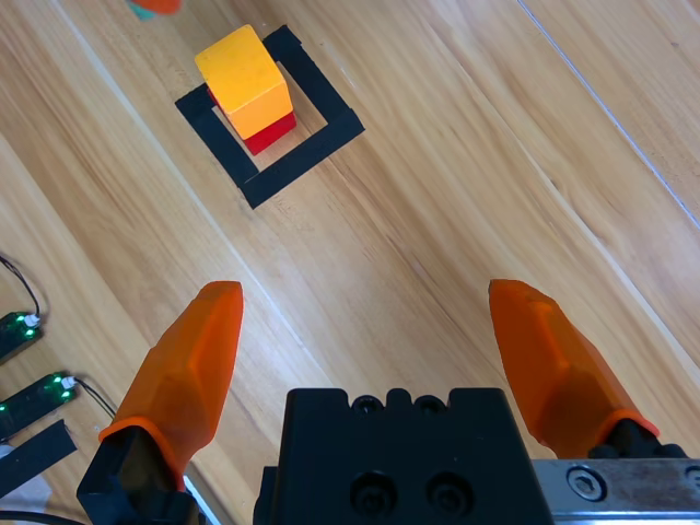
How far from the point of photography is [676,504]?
0.233 feet

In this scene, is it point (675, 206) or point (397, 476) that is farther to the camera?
point (675, 206)

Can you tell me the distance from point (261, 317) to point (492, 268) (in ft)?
0.56

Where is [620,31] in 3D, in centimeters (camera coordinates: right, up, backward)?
(20.5, 18.2, -32.1)

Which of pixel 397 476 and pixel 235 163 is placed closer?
pixel 397 476

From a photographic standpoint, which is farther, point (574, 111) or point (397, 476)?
point (574, 111)

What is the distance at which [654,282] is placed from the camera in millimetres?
310

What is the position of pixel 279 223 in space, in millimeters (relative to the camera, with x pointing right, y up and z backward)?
(-52, 35, -315)

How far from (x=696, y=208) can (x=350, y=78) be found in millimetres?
274

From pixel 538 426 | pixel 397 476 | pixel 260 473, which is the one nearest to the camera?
pixel 397 476

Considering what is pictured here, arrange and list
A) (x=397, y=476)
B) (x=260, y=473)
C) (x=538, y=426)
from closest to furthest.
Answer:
(x=397, y=476) < (x=538, y=426) < (x=260, y=473)

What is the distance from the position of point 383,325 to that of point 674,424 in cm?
22.1

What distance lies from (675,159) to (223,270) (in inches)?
13.55

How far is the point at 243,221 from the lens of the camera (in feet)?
1.03

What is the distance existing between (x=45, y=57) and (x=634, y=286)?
0.47m

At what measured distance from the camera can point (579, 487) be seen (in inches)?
2.89

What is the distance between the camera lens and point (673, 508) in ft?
0.23

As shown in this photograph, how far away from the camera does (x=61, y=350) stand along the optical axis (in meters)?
0.31

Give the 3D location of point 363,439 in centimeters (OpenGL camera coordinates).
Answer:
(0.2, -2.9, -7.3)

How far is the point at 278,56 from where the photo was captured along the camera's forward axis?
0.32m

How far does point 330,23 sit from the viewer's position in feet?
1.06

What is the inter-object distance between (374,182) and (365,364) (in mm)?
133

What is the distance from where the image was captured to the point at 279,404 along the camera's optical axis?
1.008ft
